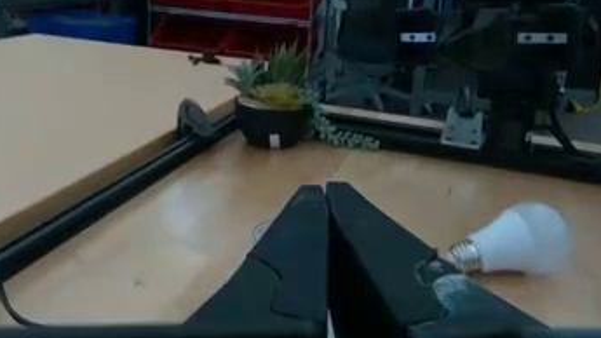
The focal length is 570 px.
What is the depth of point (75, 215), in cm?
49.1
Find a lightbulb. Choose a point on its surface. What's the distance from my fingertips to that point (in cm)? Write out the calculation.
Where the fingertips would meet: pixel (327, 214), depth ≈ 11.0 cm
Lightbulb: pixel (523, 244), depth ≈ 45.3 cm
Forward = object depth - fingertip depth = 45.3 - 11.0 = 34.3 cm
Right of the fingertips ≈ 19.0 cm
Down from the fingertips ≈ 8.5 cm
Distance = √(forward² + right² + down²) = √(34.3² + 19.0² + 8.5²) = 40.1 cm
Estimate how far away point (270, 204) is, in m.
0.570
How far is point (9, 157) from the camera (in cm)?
62.5
